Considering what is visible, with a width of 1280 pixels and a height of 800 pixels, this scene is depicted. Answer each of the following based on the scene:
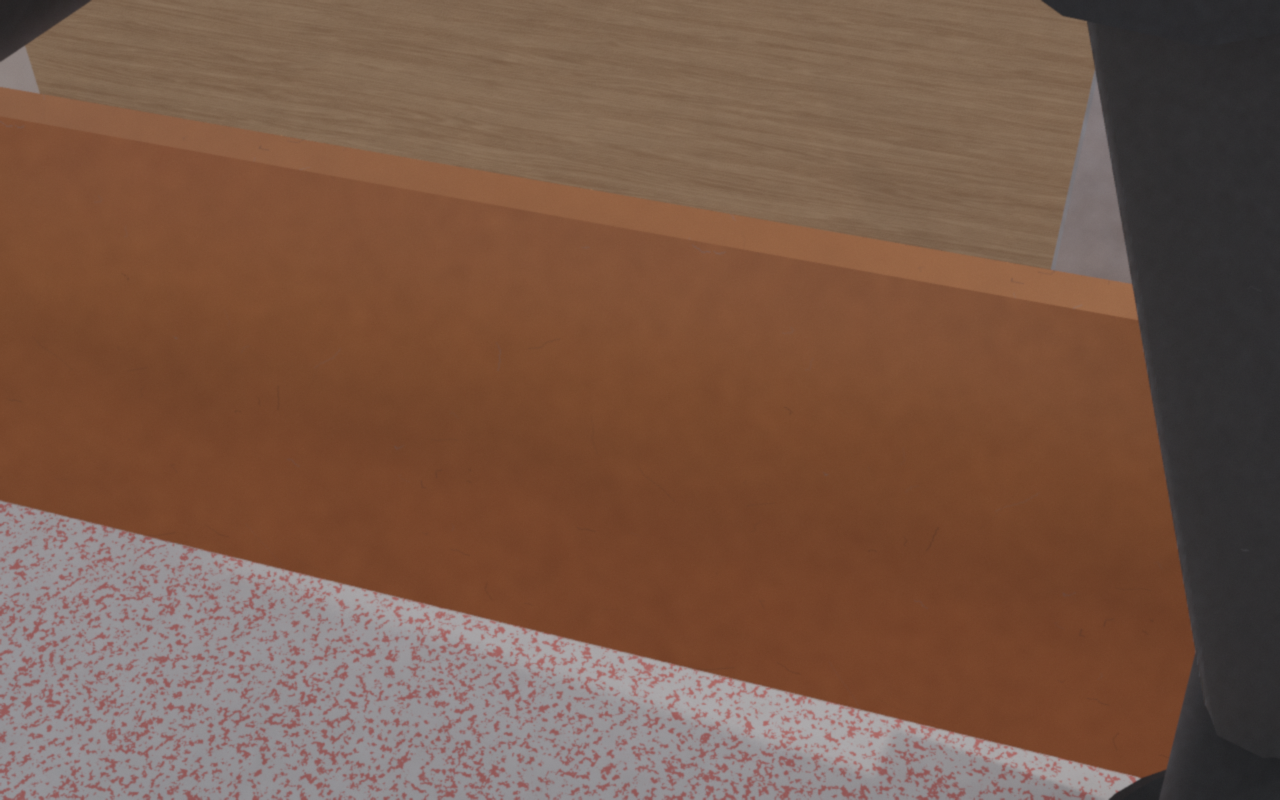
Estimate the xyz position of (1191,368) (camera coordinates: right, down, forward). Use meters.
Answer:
(0.107, -0.006, 0.299)

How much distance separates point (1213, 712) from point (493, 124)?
2.132 meters

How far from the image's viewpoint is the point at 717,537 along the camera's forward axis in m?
0.672

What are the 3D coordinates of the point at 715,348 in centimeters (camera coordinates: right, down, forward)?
(2.9, -2.0, 59.9)

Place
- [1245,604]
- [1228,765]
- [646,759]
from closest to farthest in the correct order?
[1245,604], [1228,765], [646,759]

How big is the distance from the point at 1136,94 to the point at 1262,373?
58 millimetres

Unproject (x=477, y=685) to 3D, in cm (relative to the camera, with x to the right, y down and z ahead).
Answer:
(-5.9, 10.4, 55.8)

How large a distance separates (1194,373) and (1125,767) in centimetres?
44.2

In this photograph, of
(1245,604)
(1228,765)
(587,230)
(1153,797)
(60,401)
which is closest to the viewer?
(1245,604)

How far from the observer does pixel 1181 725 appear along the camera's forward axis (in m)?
0.399

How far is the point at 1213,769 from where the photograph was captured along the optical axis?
364 millimetres

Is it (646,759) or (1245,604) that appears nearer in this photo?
(1245,604)

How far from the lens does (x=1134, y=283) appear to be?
315mm

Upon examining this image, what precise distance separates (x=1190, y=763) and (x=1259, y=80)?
0.631 ft

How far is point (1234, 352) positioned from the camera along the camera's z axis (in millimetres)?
287

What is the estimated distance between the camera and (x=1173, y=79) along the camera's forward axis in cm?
26.0

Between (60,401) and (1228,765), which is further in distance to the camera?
(60,401)

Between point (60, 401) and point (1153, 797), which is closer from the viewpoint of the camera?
point (1153, 797)

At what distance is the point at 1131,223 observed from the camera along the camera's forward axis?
294 mm

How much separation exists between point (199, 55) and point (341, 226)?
210.8cm

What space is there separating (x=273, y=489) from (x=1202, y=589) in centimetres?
50.5

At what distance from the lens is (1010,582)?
63.6 cm

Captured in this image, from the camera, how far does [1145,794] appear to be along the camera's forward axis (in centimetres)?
48.2
